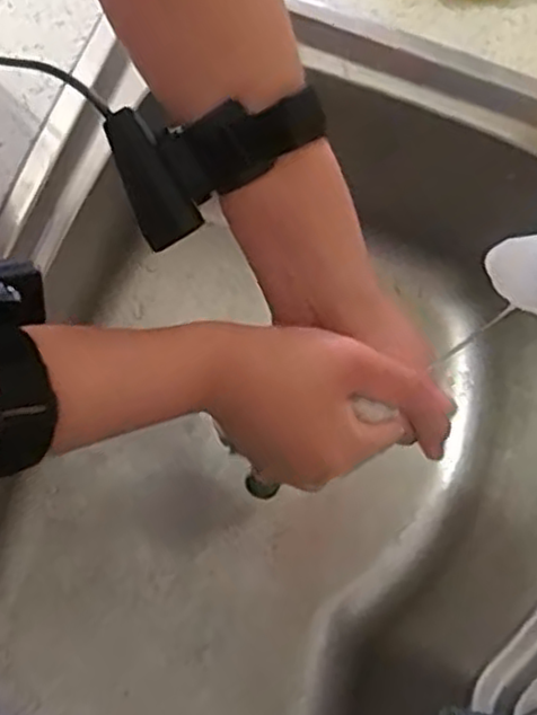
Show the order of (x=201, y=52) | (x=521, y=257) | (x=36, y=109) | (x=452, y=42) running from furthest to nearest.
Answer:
(x=452, y=42)
(x=36, y=109)
(x=201, y=52)
(x=521, y=257)

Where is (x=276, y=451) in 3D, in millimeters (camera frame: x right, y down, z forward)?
(2, 43, 364)

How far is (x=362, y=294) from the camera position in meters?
0.373

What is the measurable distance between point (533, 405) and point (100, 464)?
1.065 feet

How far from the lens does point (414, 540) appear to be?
622 millimetres

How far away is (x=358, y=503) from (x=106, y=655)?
220 millimetres

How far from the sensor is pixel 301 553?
601 millimetres

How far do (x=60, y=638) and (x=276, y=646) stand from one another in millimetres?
158

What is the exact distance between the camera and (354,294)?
371 mm

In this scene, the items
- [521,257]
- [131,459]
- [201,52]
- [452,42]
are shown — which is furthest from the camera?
[131,459]

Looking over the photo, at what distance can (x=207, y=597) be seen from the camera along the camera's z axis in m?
0.582

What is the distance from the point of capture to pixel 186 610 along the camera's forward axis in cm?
57.7

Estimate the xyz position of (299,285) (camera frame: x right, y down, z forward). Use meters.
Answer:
(0.013, -0.035, 0.375)

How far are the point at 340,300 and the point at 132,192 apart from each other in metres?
0.113

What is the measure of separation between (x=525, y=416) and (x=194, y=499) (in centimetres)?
25.3

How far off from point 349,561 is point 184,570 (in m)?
0.125

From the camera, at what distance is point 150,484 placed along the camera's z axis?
23.70 inches

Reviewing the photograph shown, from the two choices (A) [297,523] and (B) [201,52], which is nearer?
(B) [201,52]

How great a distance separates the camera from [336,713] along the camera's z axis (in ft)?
1.860

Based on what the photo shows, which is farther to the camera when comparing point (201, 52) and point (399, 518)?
point (399, 518)

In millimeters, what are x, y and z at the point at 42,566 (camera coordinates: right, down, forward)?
(-170, 155, 559)

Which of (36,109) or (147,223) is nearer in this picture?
(147,223)

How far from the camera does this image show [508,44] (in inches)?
21.35
